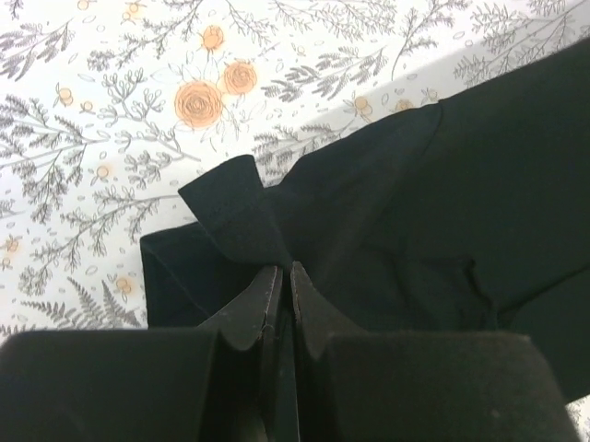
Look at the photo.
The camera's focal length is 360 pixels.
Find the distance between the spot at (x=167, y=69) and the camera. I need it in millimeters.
295 millimeters
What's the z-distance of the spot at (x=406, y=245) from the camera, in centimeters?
31 centimeters
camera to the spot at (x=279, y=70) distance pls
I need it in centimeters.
30 centimeters
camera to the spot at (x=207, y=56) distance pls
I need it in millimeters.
297 millimeters
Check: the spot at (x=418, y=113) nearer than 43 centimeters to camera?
yes
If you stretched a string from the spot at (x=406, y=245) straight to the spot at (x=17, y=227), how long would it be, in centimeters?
32 centimeters
